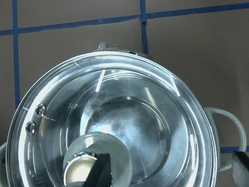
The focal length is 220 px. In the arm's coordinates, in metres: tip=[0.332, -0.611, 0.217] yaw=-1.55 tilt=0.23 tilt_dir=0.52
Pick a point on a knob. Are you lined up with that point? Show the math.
Knob: pixel (81, 170)
Going straight down, the gripper lands at: (175, 132)
Error right in the image ≈ -0.078 m
Error up in the image ≈ -0.015 m
Image right, in the arm's axes = (cos(yaw), sin(yaw)) = (cos(-1.55), sin(-1.55)) = (0.021, -1.000)
Image up, in the arm's axes = (-sin(yaw), cos(yaw)) = (1.000, 0.021)
Move = error right × image right + error up × image up = -0.078 × (0.021, -1.000) + (-0.015) × (1.000, 0.021) = (-0.017, 0.078) m
Target = tip + move = (0.332, -0.611) + (-0.017, 0.078) = (0.315, -0.533) m
Length of the move = √((-0.017)² + 0.078²) = 0.080 m
Lined up (within 0.02 m)? 0.080 ≥ 0.02, so no
